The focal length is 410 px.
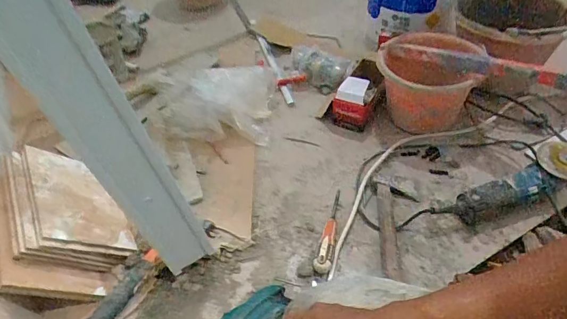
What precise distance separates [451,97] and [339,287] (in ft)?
1.753

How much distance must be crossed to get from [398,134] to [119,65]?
0.778m

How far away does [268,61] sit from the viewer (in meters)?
1.180

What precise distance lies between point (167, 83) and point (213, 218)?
32.3 cm

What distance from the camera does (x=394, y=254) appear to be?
73.2 cm

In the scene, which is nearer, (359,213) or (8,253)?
(8,253)

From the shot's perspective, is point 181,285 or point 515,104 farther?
point 515,104

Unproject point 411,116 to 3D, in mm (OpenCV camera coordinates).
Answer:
(292, -99, 928)

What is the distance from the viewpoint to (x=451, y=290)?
39.8cm

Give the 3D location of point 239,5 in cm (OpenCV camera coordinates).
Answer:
(-13.3, -46.3, 122.4)

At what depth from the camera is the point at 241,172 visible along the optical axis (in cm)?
89.8

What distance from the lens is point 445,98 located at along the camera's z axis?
869 mm

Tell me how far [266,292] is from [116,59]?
0.805m

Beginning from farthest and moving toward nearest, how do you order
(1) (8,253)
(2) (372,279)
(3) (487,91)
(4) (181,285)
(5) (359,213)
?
(3) (487,91) → (5) (359,213) → (4) (181,285) → (1) (8,253) → (2) (372,279)

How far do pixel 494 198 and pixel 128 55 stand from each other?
108.5cm

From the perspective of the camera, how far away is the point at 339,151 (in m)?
0.924

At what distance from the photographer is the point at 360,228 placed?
794 mm

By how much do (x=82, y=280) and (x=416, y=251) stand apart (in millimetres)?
590

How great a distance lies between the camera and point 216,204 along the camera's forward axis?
0.846 m

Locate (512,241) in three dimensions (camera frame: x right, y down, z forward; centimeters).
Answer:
(42.7, 15.3, 76.0)

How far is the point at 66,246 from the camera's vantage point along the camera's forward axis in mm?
671

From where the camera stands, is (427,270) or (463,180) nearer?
(427,270)

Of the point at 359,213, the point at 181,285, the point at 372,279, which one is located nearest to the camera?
the point at 372,279
